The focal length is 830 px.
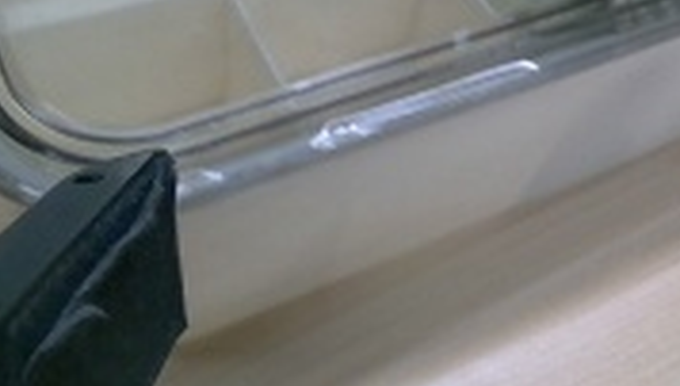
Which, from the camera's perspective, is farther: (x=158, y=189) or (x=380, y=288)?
(x=380, y=288)

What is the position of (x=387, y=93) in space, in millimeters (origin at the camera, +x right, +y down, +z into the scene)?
(9, -18, 148)

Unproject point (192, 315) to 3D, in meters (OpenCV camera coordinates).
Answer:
(-0.032, 0.026, 0.186)

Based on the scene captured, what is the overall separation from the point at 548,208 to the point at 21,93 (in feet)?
0.474

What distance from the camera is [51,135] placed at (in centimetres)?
13.4

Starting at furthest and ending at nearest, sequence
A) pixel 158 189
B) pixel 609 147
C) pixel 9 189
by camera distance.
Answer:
1. pixel 609 147
2. pixel 9 189
3. pixel 158 189

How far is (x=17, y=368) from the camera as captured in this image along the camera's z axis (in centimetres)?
6.6

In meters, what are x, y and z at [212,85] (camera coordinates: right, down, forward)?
(-0.033, -0.028, 0.220)

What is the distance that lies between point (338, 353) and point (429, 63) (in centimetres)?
7.9

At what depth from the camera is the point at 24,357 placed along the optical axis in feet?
0.219

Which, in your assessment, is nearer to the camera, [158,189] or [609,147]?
[158,189]

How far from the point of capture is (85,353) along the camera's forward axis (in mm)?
76

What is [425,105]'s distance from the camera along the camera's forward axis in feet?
0.490

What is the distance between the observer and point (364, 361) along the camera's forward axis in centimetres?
19.9

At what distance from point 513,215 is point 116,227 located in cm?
15.8

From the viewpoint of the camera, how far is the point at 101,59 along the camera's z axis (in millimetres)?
197

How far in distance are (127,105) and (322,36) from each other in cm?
5.4

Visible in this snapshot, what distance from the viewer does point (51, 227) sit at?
80mm

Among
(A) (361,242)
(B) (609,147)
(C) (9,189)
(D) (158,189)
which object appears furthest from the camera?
(B) (609,147)

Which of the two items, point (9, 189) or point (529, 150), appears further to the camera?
point (529, 150)

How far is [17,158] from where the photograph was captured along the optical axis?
0.131 meters

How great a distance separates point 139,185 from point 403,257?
0.132 meters

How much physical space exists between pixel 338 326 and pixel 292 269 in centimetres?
2.2
